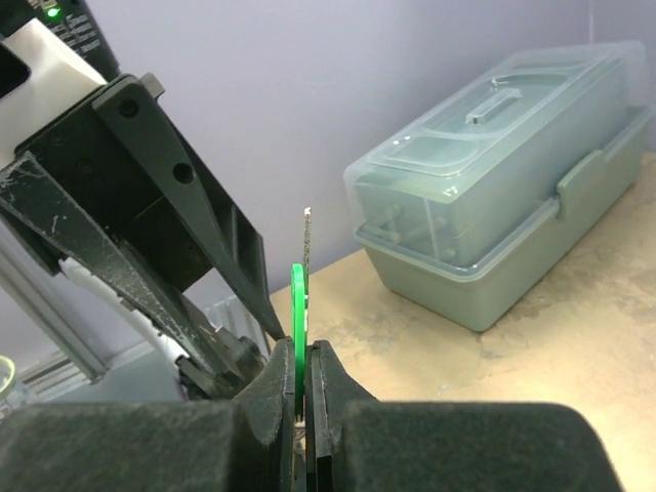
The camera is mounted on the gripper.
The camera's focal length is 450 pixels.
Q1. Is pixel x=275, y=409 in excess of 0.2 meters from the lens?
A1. No

